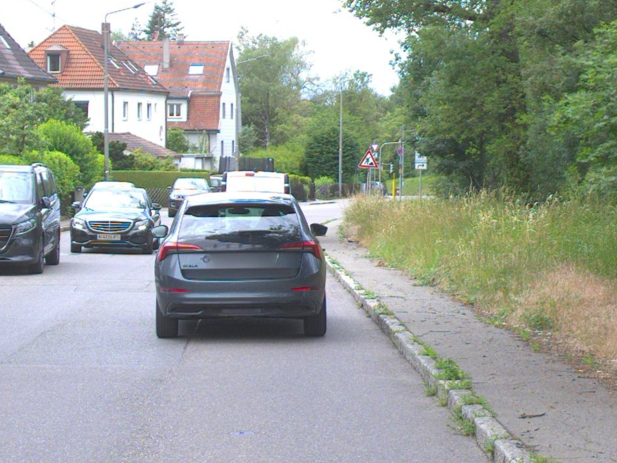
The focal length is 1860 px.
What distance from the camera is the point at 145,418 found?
1290 centimetres

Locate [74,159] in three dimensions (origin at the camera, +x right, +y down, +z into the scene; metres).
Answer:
(-7.94, -2.43, 63.02)

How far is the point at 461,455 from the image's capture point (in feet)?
37.3

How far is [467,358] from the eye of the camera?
16481 mm

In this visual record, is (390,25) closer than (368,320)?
No

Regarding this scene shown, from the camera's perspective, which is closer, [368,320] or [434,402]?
[434,402]

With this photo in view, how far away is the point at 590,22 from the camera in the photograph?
39848 mm

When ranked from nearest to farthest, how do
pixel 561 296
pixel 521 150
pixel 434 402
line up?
pixel 434 402 → pixel 561 296 → pixel 521 150

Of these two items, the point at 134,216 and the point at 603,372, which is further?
the point at 134,216

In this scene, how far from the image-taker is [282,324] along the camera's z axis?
17.7 meters

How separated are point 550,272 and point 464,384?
25.6 feet

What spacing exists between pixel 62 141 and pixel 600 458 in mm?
50142

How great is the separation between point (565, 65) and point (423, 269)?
8.73 meters

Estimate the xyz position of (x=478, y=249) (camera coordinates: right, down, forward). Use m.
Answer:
(2.37, 0.25, 25.98)

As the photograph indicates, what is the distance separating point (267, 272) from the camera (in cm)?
1766

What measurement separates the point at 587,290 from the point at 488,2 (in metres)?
28.8

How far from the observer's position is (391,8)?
52029mm

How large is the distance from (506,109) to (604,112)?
1274 centimetres

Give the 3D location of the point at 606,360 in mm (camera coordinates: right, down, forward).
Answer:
(2524, 1082, 15786)

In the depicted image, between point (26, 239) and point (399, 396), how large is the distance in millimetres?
17882

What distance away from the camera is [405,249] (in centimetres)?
3816

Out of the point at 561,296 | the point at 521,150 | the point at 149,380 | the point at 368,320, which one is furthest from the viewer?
the point at 521,150

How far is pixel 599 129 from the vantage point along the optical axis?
35.5 m
